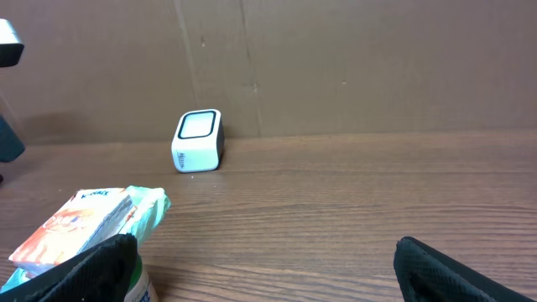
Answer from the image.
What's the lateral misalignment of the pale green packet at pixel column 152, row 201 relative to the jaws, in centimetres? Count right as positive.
-11
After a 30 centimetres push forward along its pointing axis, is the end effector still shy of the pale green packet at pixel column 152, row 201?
nope
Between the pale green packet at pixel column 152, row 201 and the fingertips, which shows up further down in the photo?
the fingertips
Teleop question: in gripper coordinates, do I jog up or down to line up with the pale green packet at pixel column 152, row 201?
down
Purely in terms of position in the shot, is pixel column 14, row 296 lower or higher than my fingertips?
lower
